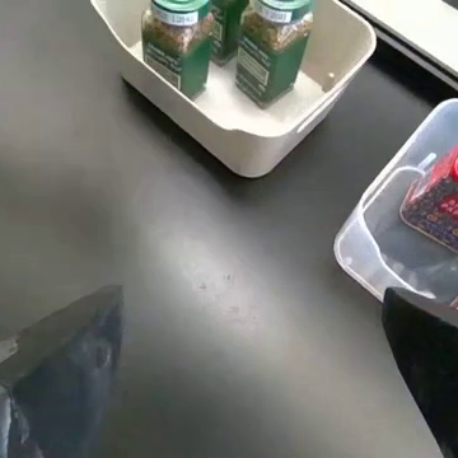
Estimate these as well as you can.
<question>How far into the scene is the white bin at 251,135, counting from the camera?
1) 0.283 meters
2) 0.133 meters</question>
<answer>1)</answer>
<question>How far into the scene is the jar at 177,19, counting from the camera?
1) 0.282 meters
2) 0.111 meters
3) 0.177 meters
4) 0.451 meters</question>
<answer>1)</answer>
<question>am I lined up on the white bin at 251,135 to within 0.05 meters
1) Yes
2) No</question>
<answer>1)</answer>
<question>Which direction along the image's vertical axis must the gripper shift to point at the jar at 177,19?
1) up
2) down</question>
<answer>1)</answer>
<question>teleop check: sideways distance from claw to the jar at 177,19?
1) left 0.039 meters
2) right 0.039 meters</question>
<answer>1)</answer>
